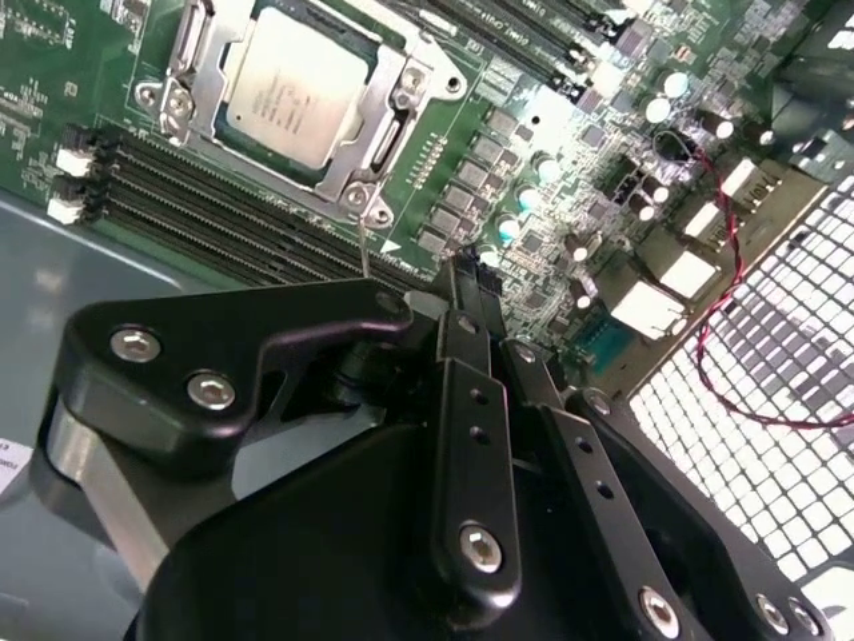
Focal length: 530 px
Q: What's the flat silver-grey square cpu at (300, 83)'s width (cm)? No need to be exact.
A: It's about 4cm across.
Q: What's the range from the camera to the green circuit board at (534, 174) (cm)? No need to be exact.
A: That's 20cm.
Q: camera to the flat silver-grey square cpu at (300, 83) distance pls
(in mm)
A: Around 179mm.
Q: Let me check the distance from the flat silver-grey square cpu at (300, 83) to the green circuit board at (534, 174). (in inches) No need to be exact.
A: Roughly 4in.
